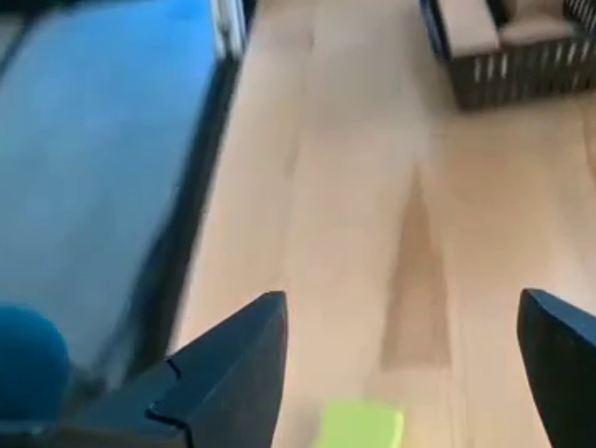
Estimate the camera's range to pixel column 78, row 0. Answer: 20.4 in
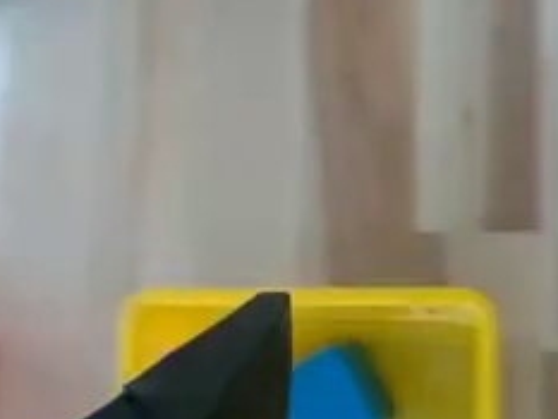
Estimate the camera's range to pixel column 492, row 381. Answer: 8.1 in
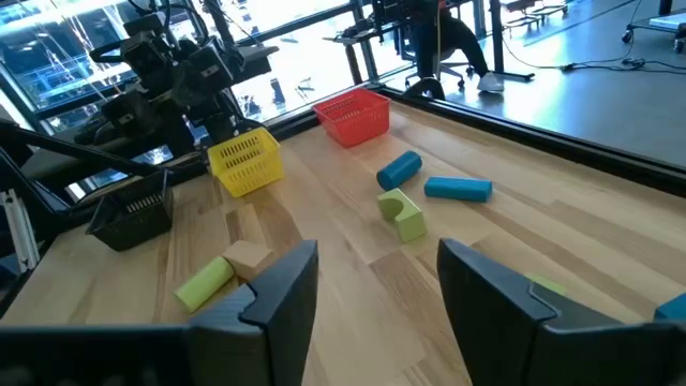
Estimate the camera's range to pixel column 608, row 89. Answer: 96.6 in
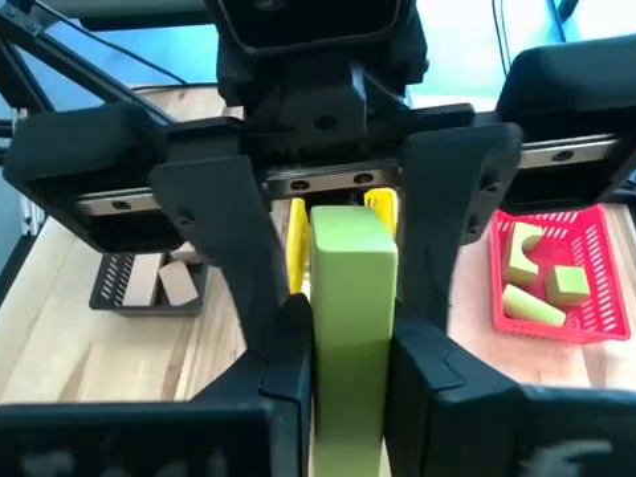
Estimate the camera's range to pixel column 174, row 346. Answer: 17.6 in
